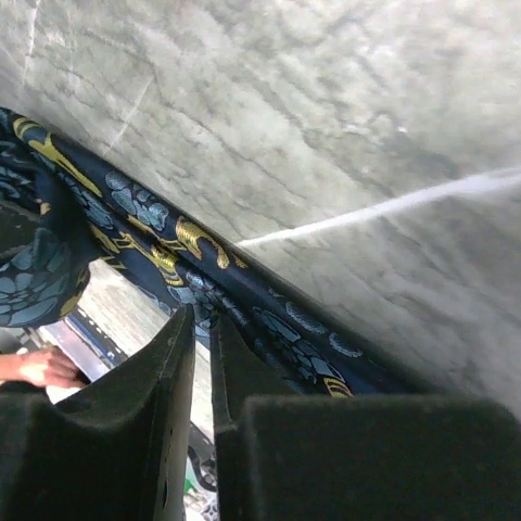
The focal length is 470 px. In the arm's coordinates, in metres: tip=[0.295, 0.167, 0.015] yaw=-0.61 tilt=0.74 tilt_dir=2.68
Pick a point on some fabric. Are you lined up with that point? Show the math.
Fabric: pixel (109, 221)
Spot straight below the gripper: (220, 300)
Offset right in the picture ≈ -0.043 m
Offset up in the picture ≈ 0.011 m
Picture right, in the arm's axes = (cos(yaw), sin(yaw)) = (cos(-0.61), sin(-0.61)) = (0.820, -0.573)
Picture up, in the arm's axes = (-sin(yaw), cos(yaw)) = (0.573, 0.820)
Move = offset right · picture right + offset up · picture up = -0.043 · (0.820, -0.573) + 0.011 · (0.573, 0.820) = (-0.029, 0.034) m
Goal = tip + move = (0.295, 0.167) + (-0.029, 0.034) = (0.266, 0.201) m
Distance to move = √((-0.029)² + 0.034²) = 0.045 m
Lined up (within 0.02 m)? 0.045 ≥ 0.02, so no
